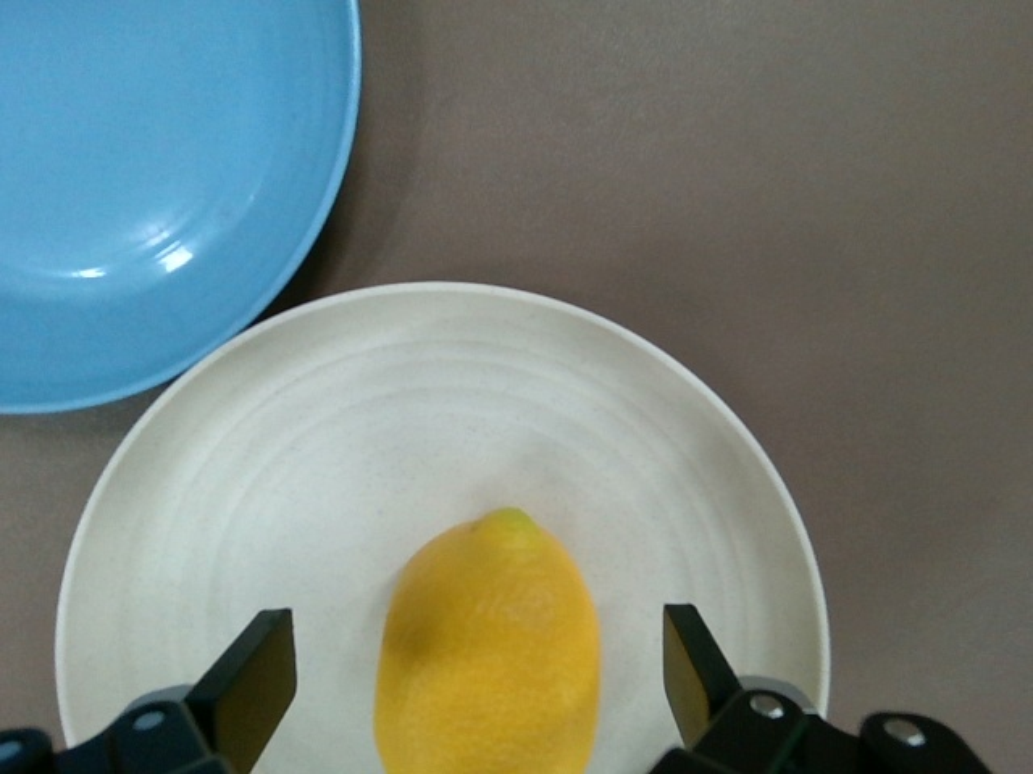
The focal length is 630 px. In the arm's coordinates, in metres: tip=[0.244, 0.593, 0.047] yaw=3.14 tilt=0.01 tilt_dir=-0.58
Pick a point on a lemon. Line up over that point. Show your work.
Lemon: pixel (488, 644)
Spot straight below the gripper: (479, 616)
Offset right in the picture ≈ 0.003 m
Offset up in the picture ≈ 0.001 m
Picture right, in the arm's axes = (cos(yaw), sin(yaw)) = (cos(3.14), sin(3.14)) = (-1.000, 0.002)
Picture up, in the arm's axes = (-sin(yaw), cos(yaw)) = (-0.002, -1.000)
Move = offset right × picture right + offset up × picture up = 0.003 × (-1.000, 0.002) + 0.001 × (-0.002, -1.000) = (-0.003, -0.001) m
Target = tip + move = (0.244, 0.593) + (-0.003, -0.001) = (0.241, 0.592) m
Distance to move = √((-0.003)² + (-0.001)²) = 0.003 m
Already lined up (within 0.02 m)? 0.003 < 0.02, so yes
